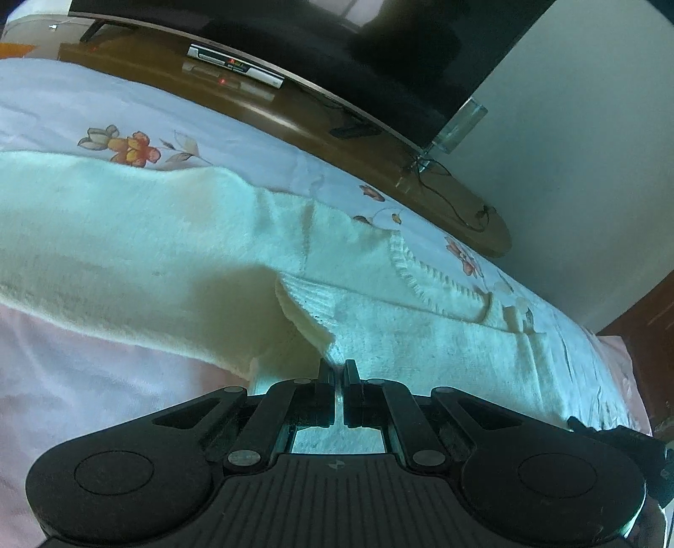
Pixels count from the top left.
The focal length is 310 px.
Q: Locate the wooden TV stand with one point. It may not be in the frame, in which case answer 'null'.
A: (294, 122)
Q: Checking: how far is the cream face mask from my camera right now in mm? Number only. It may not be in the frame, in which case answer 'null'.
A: null
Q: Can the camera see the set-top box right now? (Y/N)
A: Y.
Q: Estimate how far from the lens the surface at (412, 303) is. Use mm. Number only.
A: 254
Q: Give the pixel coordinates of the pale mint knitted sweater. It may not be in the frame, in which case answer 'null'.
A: (139, 249)
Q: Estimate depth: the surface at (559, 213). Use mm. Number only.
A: 1051
